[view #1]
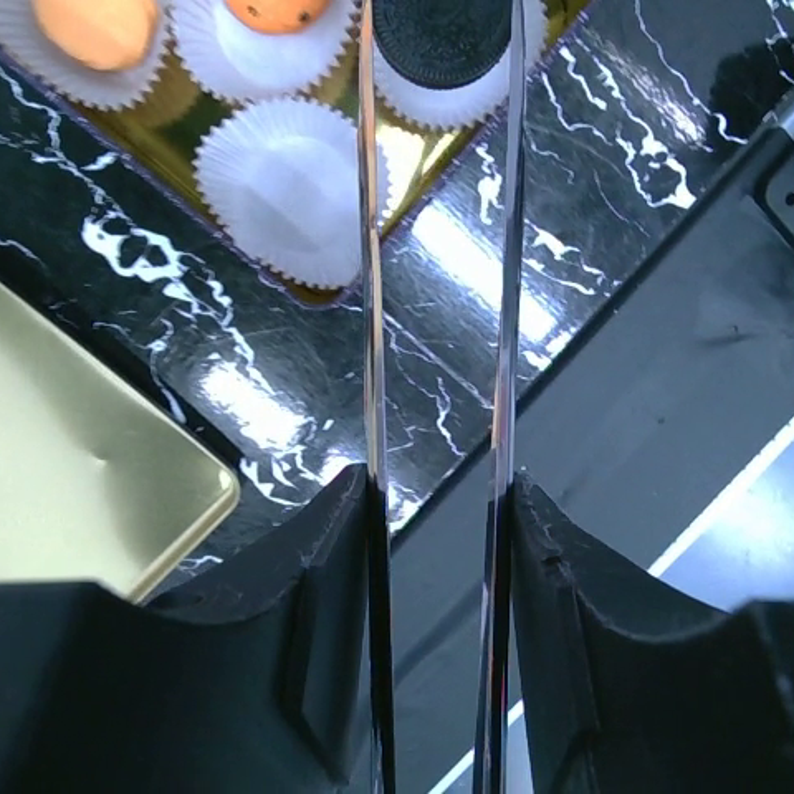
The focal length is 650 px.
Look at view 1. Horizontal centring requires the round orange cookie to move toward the right.
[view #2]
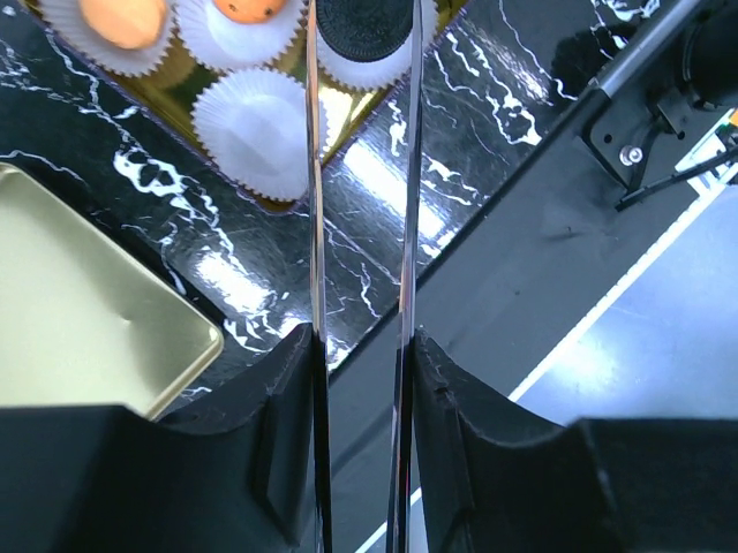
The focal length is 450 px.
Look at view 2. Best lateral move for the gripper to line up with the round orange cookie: left.
